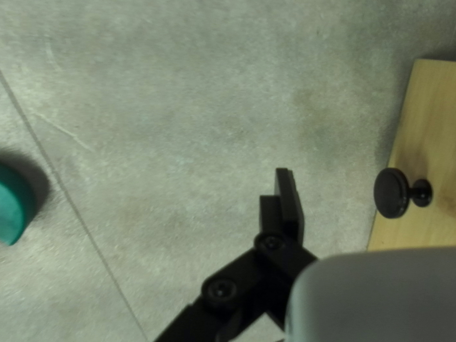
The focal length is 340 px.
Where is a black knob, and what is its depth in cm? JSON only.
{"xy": [393, 193], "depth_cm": 19.9}
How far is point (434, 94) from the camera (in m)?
0.20
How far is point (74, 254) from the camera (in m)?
0.22
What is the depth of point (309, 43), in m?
0.20
